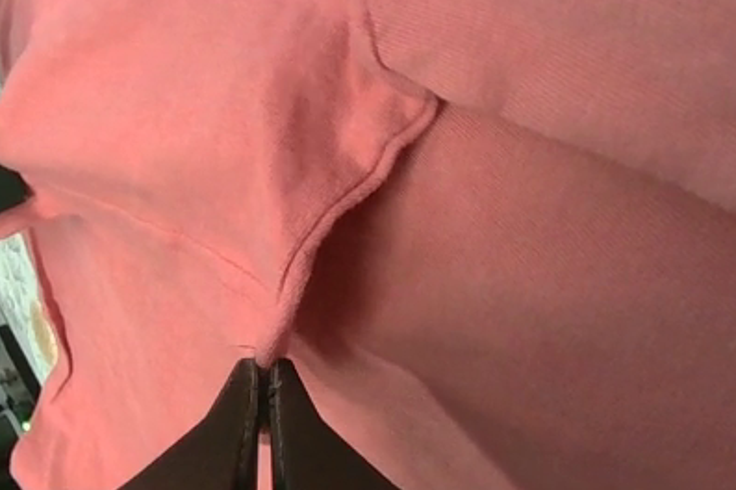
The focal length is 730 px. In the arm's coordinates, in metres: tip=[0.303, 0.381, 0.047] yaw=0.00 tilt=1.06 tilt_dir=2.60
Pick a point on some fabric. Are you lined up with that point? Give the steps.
Fabric: at (468, 121)
Going straight down, the gripper lands at: (361, 341)
Gap right in the picture ≈ 0.024 m
Gap up in the picture ≈ 0.052 m
Picture right, in the arm's axes = (cos(yaw), sin(yaw)) = (cos(0.00), sin(0.00)) = (1.000, 0.000)
Picture up, in the arm's axes = (-sin(yaw), cos(yaw)) = (0.000, 1.000)
Move = gap right × picture right + gap up × picture up = 0.024 × (1.000, 0.000) + 0.052 × (0.000, 1.000) = (0.024, 0.052) m
New position = tip + move = (0.303, 0.381) + (0.024, 0.052) = (0.327, 0.433) m
Distance to move = √(0.024² + 0.052²) = 0.057 m
Lined up (within 0.02 m)? 0.057 ≥ 0.02, so no
